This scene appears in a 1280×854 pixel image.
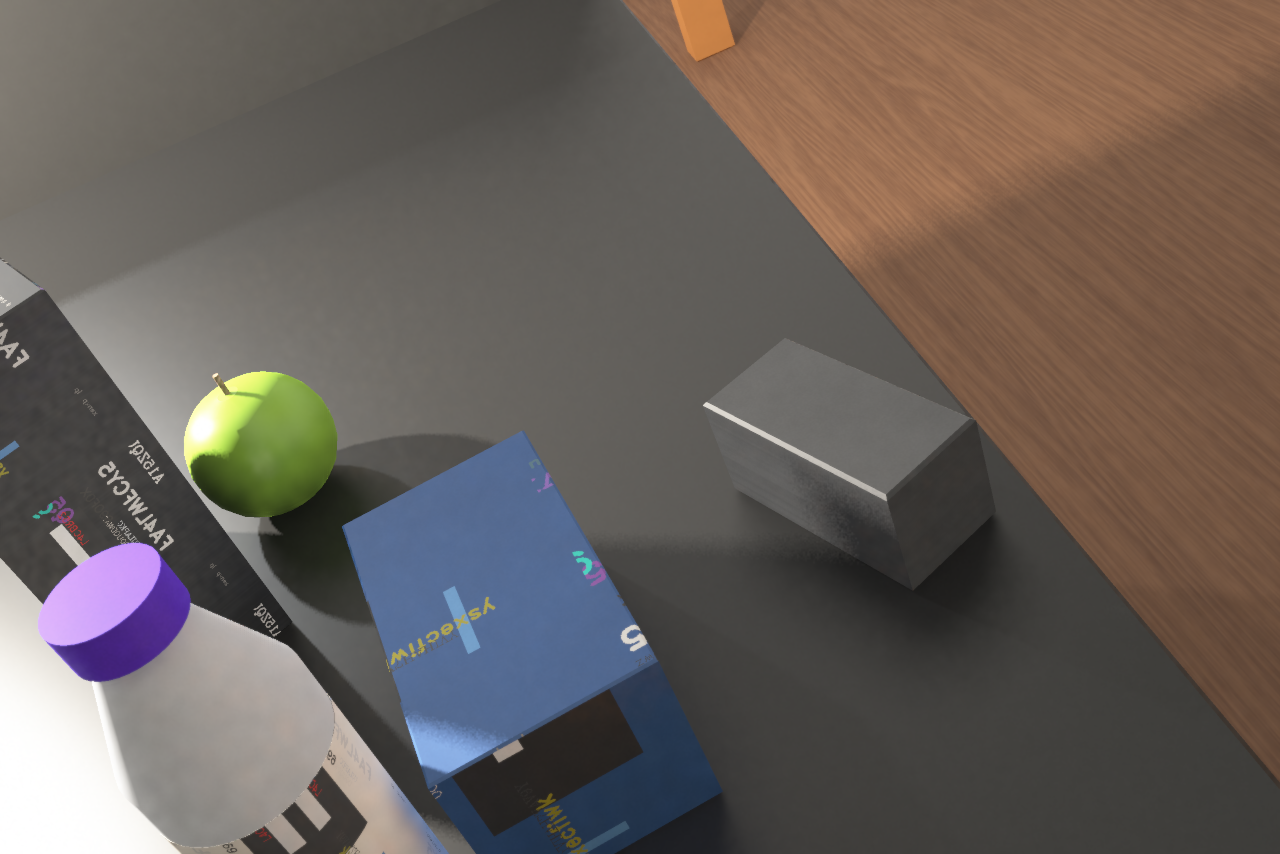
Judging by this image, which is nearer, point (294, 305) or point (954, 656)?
point (954, 656)

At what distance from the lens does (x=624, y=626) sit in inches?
14.47

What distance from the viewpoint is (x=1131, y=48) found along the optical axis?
77.47 inches

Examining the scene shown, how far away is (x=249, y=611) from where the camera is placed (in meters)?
0.502

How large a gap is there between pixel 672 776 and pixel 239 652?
0.134m

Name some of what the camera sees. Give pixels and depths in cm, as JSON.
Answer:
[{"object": "block", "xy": [854, 459], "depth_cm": 41.8}]

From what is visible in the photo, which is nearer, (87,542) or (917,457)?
(917,457)

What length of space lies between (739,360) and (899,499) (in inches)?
6.24

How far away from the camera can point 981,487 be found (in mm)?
430

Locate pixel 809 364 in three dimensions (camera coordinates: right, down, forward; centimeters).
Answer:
(5.9, -2.2, 46.1)

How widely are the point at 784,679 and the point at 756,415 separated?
90mm

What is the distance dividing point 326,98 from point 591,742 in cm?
68.8

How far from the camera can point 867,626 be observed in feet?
1.389

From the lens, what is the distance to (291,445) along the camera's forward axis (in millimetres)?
540

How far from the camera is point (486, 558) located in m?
0.408

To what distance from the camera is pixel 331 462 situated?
563 millimetres

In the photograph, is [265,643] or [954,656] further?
[954,656]

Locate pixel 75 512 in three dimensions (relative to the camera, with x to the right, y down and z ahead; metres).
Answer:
(-0.191, 0.029, 0.445)
